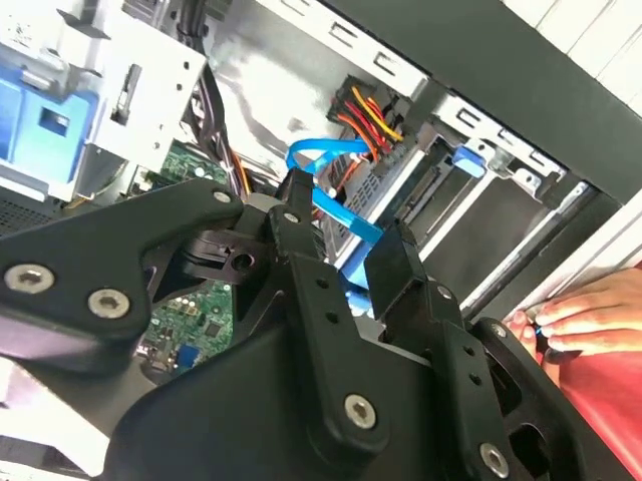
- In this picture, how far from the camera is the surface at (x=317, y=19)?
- Roughly 6.2 in.
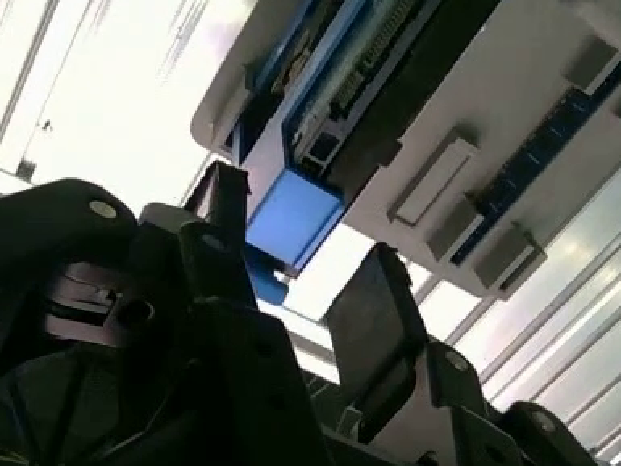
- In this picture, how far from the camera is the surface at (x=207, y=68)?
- Roughly 12.8 in.
